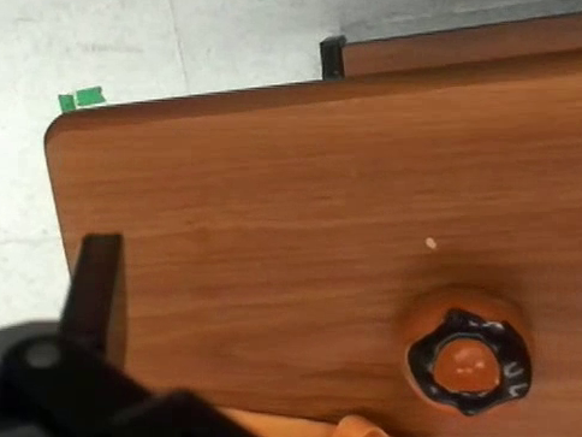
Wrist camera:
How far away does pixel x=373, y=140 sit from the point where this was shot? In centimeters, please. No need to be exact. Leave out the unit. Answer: 42
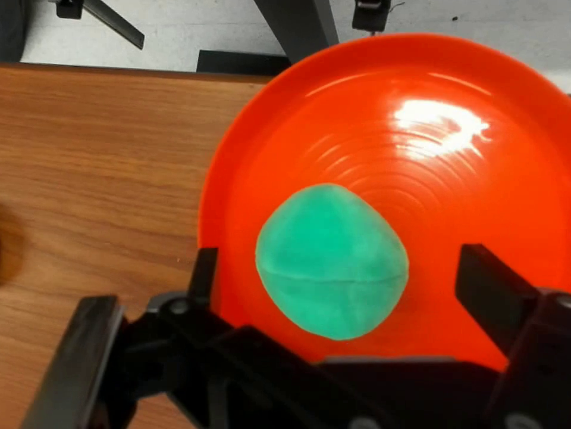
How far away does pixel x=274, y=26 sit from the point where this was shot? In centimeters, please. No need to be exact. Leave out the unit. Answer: 63
